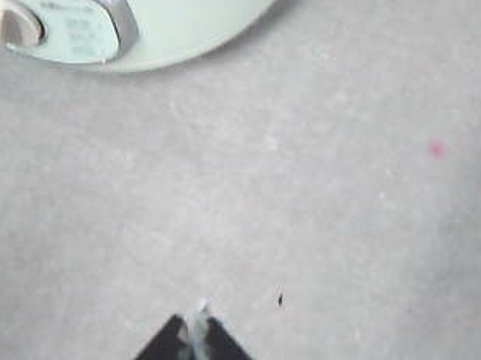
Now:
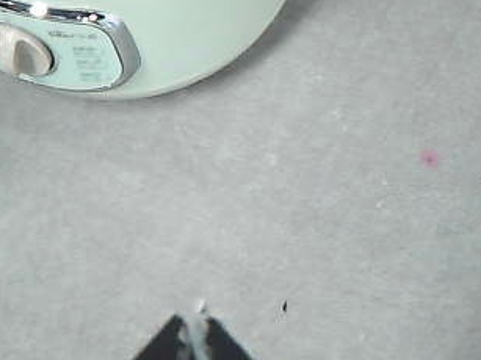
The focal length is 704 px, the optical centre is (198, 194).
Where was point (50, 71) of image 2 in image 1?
[40, 43]
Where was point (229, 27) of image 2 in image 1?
[236, 1]
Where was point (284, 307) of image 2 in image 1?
[279, 300]
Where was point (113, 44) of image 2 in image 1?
[110, 18]
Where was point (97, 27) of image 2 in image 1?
[94, 0]
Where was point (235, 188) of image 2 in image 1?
[233, 172]
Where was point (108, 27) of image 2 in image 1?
[106, 0]
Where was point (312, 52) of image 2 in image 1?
[318, 27]
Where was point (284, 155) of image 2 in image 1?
[285, 139]
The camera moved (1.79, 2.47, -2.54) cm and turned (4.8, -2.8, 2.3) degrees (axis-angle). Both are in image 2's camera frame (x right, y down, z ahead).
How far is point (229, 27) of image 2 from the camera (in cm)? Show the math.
In image 1: (236, 1)
Lens distortion: small
With the camera's turn undone = (236, 1) rotated by (-4.8, 2.8, -2.3) degrees = (263, 61)
Parallax in x = 263 − 229 = 34 px
Pixels from centre = 263 − 198 = 65 px
Depth = (focal length × move right − pixels from centre × move ahead) / parallax = (704 × 1.79 − 65 × (-2.54)) / 34 = (1260.16 − (-165.1)) / 34 = 1425.26 / 34 = 41.9 cm
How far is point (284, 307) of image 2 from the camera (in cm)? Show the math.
In image 1: (279, 300)
Lens distortion: small
With the camera's turn undone = (279, 300) rotated by (-4.8, 2.8, -2.3) degrees = (321, 358)
Parallax in y = 358 − 307 = 51 px
Pixels from centre = 358 − 194 = 164 px
Depth = (focal length × move down − pixels from centre × move ahead) / parallax = (704 × 2.47 − 164 × (-2.54)) / 51 = (1738.88 − (-416.56)) / 51 = 2155.44 / 51 = 42.3 cm
